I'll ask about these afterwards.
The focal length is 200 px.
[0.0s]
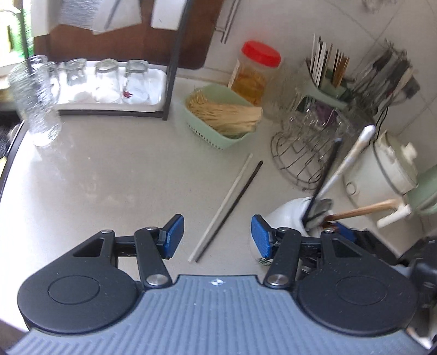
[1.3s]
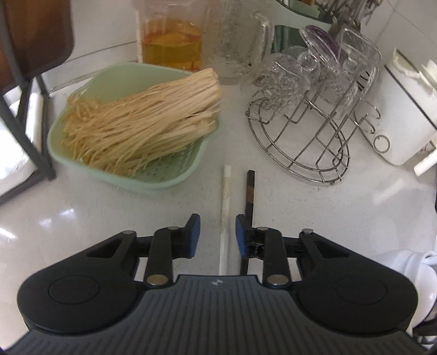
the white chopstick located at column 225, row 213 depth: 0.193 m
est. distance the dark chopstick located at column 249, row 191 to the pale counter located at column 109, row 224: 0.142 m
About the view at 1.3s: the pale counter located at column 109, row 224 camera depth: 0.165 m
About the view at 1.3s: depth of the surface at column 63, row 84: 0.238 m
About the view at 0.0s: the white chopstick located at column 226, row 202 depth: 0.356 m
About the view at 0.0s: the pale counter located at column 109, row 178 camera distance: 0.310 m
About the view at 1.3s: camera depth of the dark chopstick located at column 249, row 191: 0.208 m
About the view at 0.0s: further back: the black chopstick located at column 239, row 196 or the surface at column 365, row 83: the surface at column 365, row 83
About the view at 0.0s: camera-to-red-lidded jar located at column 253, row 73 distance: 0.414 m
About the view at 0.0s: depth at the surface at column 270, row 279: 0.061 m
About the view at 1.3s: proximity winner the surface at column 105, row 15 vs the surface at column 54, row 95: the surface at column 105, row 15
